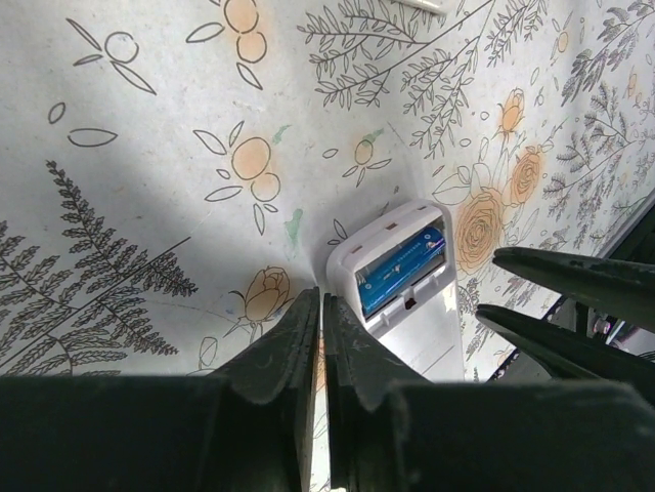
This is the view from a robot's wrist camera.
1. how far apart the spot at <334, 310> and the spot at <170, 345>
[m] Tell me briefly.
Best guess: 0.048 metres.
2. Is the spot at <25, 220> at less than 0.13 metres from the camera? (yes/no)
Yes.
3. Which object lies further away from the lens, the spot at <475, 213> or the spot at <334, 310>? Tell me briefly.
The spot at <475, 213>, by depth.
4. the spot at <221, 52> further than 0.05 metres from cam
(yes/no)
Yes.
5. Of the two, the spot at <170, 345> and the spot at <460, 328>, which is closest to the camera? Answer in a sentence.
The spot at <170, 345> is in front.
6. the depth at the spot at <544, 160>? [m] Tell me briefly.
Maybe 0.231 metres.
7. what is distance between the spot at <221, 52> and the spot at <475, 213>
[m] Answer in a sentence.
I'd say 0.138 metres.
